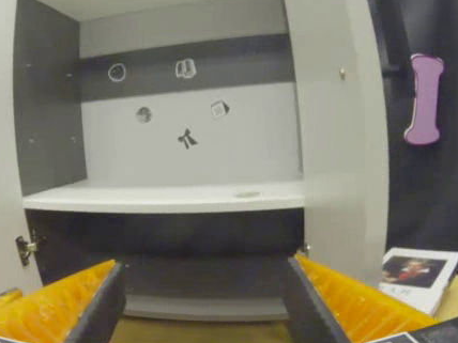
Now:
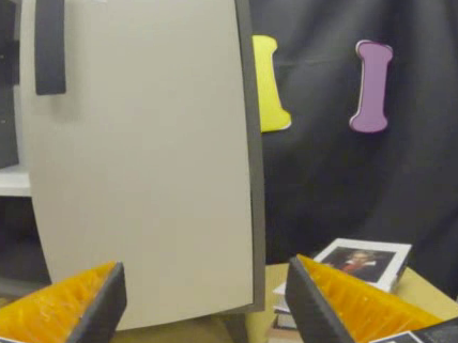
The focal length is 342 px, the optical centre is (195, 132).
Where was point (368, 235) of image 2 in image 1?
[422, 244]
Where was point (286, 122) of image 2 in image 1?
hidden
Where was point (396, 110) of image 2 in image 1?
[448, 122]
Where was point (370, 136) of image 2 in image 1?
[424, 148]
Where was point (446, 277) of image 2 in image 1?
out of view
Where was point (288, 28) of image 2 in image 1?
hidden
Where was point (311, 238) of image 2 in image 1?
hidden
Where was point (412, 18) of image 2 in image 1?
out of view
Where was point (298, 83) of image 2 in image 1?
hidden
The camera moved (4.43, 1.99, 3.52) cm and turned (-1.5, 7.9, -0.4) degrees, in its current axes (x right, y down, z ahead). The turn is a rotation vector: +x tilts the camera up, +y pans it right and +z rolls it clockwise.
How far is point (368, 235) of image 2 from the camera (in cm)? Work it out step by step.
Match in image 1: (422, 244)
Lens distortion: too large to triangulate
Depth by eye ≈ 93.7 cm
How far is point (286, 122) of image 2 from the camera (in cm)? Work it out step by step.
Match in image 1: hidden, so can't triangulate
Depth by eye ≈ 88.9 cm
